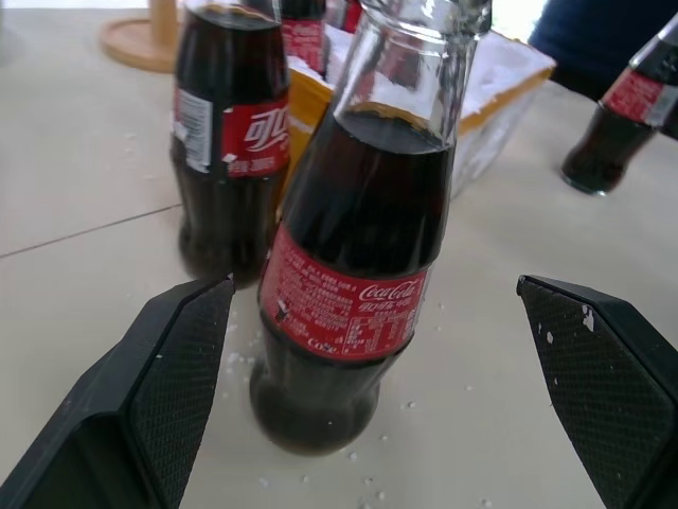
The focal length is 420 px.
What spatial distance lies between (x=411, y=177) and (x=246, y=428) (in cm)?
13.2

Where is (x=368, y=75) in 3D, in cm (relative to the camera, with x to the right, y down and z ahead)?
(0.7, -4.5, 10.2)

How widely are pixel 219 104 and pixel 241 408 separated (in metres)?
0.13

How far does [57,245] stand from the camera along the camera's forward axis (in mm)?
230

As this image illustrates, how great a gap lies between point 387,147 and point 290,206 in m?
0.04

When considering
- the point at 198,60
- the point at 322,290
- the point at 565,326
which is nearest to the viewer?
the point at 565,326

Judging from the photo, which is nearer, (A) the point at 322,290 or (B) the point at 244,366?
(A) the point at 322,290

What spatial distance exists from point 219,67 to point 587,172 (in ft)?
1.22

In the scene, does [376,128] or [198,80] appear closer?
[376,128]

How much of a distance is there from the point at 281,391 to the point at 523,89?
0.28 m

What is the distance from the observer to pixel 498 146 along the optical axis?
374 mm

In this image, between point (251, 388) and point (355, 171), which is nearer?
point (355, 171)

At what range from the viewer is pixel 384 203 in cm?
10.7

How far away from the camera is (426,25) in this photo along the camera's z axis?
93mm

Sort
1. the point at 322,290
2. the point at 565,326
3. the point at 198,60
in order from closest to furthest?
the point at 565,326
the point at 322,290
the point at 198,60

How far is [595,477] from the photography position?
72 millimetres

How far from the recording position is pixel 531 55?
0.35m

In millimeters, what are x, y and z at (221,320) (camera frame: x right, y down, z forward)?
(-26, 15, 95)

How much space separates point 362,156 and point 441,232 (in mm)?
35

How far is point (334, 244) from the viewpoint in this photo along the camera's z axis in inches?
4.42

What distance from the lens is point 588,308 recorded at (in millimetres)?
76

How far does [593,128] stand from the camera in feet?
1.27

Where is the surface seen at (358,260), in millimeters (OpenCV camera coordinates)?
(5, 1, 112)
